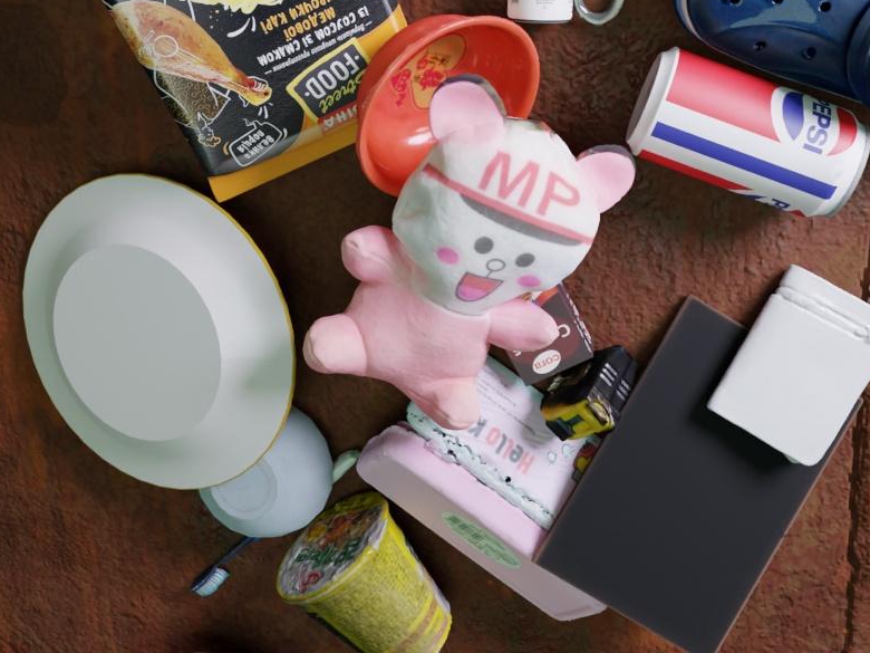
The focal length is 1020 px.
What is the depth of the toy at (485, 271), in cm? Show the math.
Edges: (479, 76), (333, 373)
Actual size: about 20.3 cm
Size in pixels = sqrt((479 - 333)^2 + (373 - 76)^2) = 331 px
Distance = focal length * actual size / size in pixels = 1020 * 20.3 / 331 = 62.6 cm
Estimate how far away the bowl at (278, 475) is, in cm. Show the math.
Edges: (221, 524), (322, 434)
Actual size: about 9.8 cm
Size in pixels = sqrt((322 - 221)^2 + (524 - 434)^2) = 135 px
Distance = focal length * actual size / size in pixels = 1020 * 9.8 / 135 = 74.0 cm
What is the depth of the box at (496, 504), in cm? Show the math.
Edges: (375, 435), (606, 608)
Actual size: about 20.8 cm
Size in pixels = sqrt((606 - 375)^2 + (608 - 435)^2) = 289 px
Distance = focal length * actual size / size in pixels = 1020 * 20.8 / 289 = 73.4 cm
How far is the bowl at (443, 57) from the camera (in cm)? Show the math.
Edges: (355, 147), (532, 41)
Actual size: about 12.8 cm
Size in pixels = sqrt((532 - 355)^2 + (147 - 41)^2) = 206 px
Distance = focal length * actual size / size in pixels = 1020 * 12.8 / 206 = 63.4 cm
